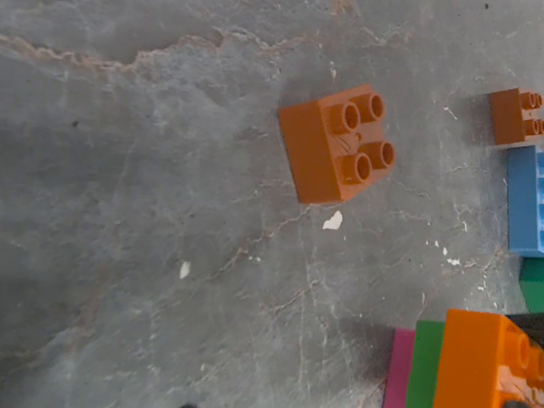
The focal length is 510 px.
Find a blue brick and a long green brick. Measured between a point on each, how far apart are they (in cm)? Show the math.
Blue brick: pixel (534, 216), depth ≈ 31.7 cm
Long green brick: pixel (428, 327), depth ≈ 17.6 cm
Difference across the image ≈ 8.9 cm
Depth difference = 31.7 − 17.6 = 14.1 cm
Total distance = √(difference across the image² + depth difference²) = √(8.9² + 14.1²) = 16.7 cm
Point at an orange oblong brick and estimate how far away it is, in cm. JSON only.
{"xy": [494, 368], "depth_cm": 15.2}
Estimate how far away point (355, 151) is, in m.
0.171
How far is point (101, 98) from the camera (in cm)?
12.3
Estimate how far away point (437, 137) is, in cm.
26.1
